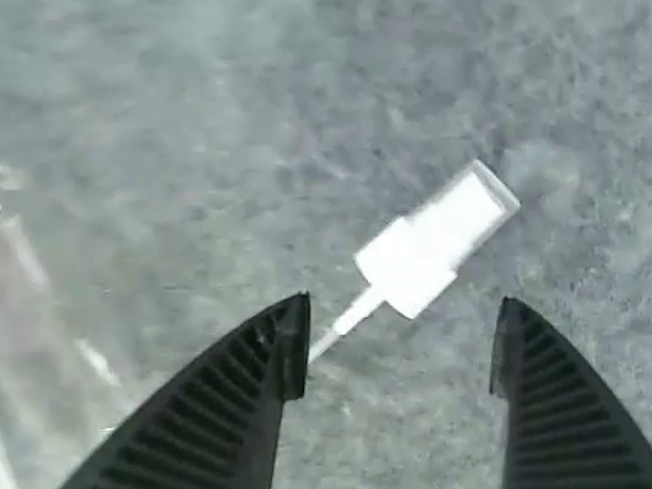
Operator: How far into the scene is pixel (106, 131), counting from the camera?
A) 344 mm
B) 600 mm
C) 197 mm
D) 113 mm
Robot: C) 197 mm
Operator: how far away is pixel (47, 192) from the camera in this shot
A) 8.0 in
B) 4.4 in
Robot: A) 8.0 in
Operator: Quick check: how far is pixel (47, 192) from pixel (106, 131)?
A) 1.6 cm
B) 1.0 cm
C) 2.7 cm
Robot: C) 2.7 cm
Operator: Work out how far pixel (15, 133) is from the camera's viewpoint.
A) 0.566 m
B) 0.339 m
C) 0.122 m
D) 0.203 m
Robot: D) 0.203 m
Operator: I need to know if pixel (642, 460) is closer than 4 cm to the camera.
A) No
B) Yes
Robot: A) No
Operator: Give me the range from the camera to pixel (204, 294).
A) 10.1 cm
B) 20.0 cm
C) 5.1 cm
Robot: B) 20.0 cm
